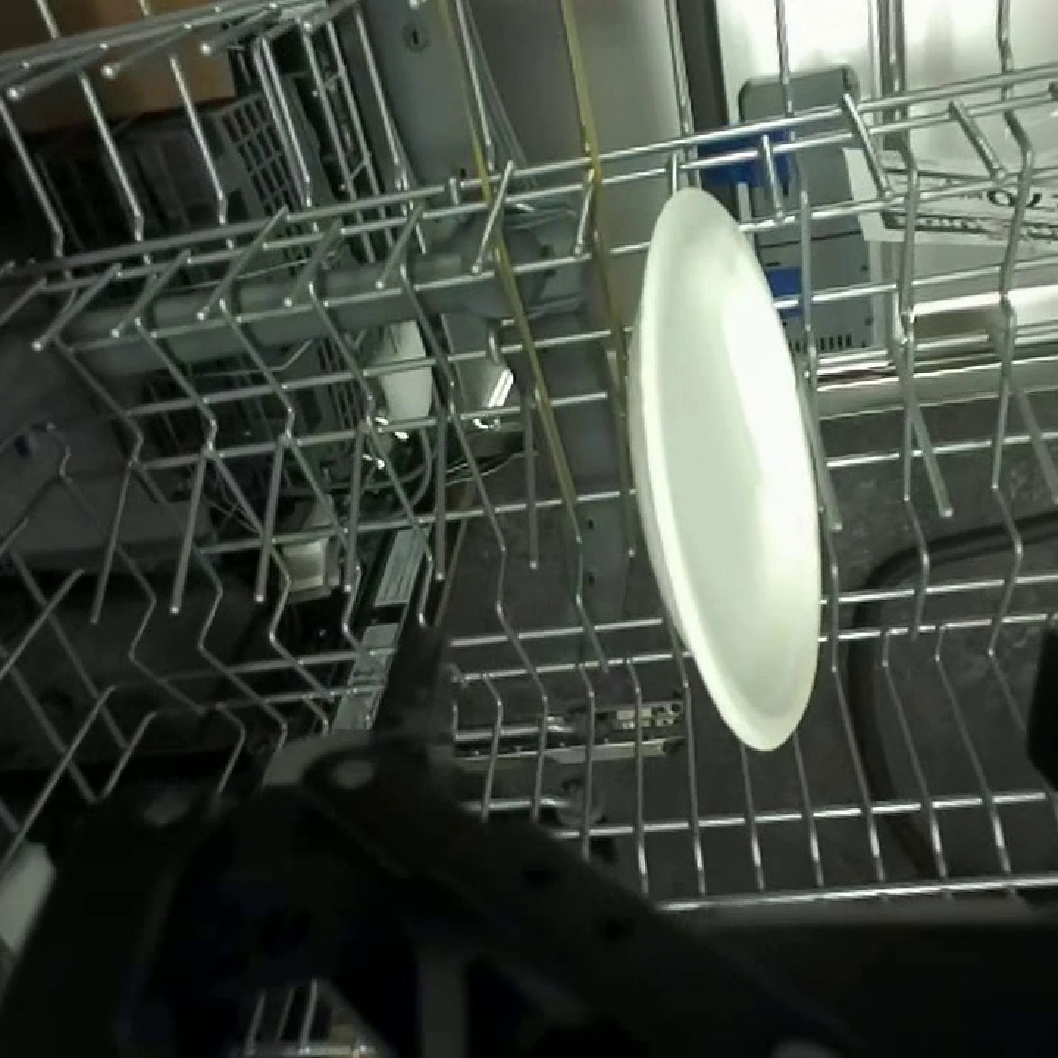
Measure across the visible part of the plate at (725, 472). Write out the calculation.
Physical span ≈ 18.0 cm
Opposite edges: (690, 188), (756, 749)
Apparent span = √((756 − 690)² + (749 − 188)²) = 565 px
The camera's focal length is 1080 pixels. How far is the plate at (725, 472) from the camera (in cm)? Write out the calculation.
Depth = focal length × physical span ÷ apparent span = 1080 × 18.0 ÷ 565 = 34.4 cm
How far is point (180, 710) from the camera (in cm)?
55.7
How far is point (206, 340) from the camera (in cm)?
43.7
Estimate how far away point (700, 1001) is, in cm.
7.5
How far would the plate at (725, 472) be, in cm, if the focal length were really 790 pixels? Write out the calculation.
Depth = focal length × physical span ÷ apparent span = 790 × 18.0 ÷ 565 = 25.2 cm
